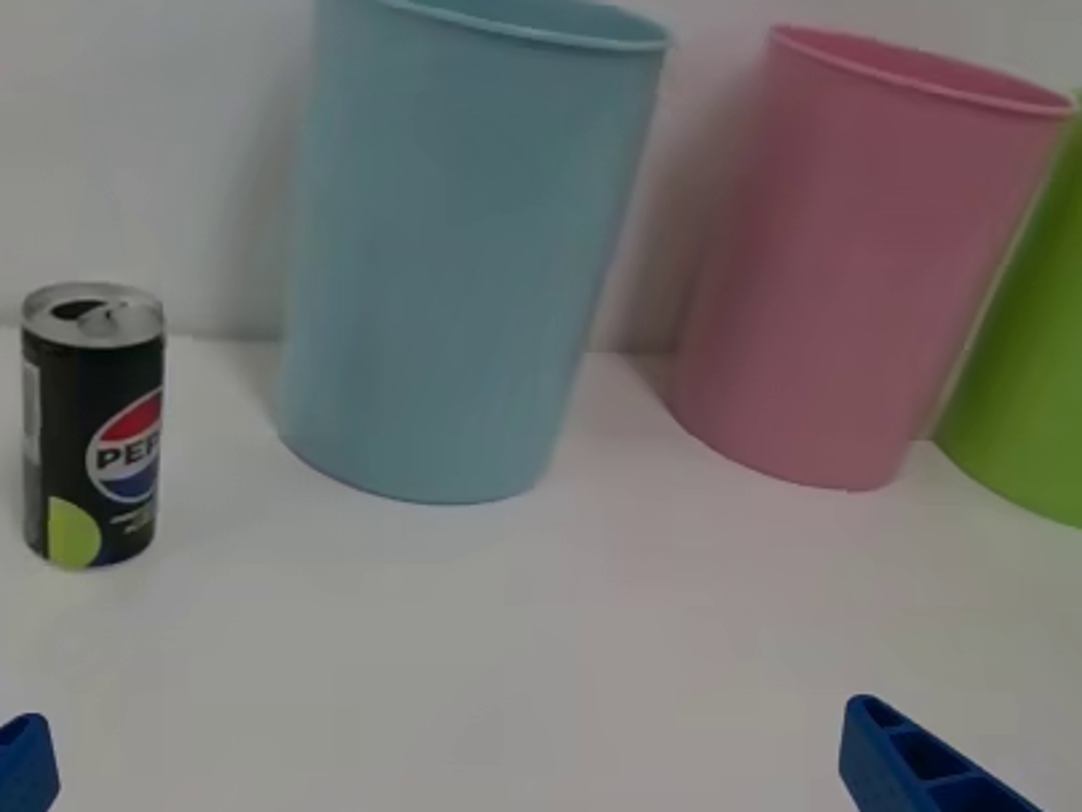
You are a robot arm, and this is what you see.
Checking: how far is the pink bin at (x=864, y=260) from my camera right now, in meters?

approximately 0.534 meters

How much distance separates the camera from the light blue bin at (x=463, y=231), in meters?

approximately 0.437 meters

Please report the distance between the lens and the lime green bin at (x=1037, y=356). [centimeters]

approximately 60.6 centimeters

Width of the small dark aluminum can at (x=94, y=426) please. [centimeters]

approximately 5.0 centimeters

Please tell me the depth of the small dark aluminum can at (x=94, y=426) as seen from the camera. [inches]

approximately 15.1 inches

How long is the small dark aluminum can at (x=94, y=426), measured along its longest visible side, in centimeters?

approximately 11.2 centimeters

